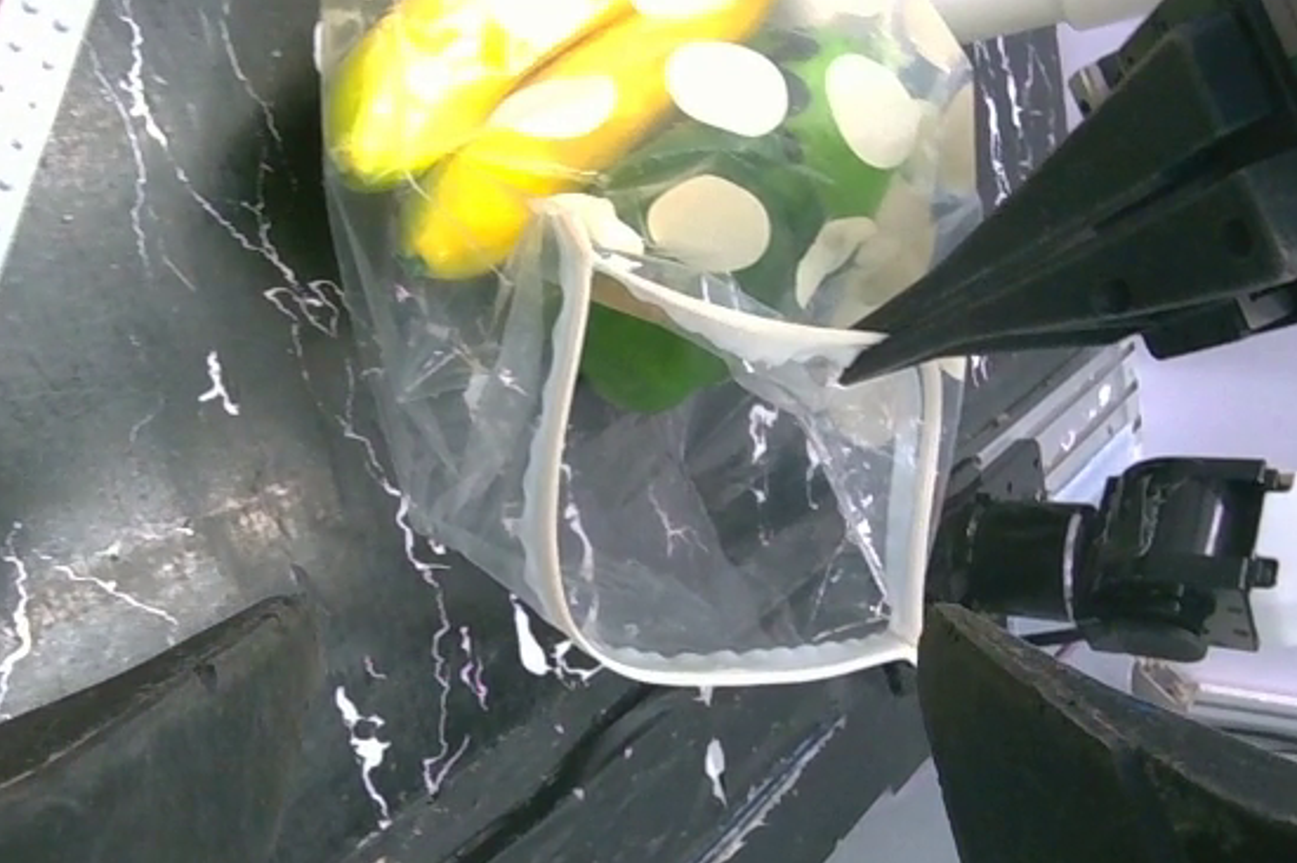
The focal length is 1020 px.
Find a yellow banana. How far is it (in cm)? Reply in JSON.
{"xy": [552, 137], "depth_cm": 22.2}
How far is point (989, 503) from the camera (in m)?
0.549
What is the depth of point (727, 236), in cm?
23.9
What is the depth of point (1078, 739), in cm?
9.7
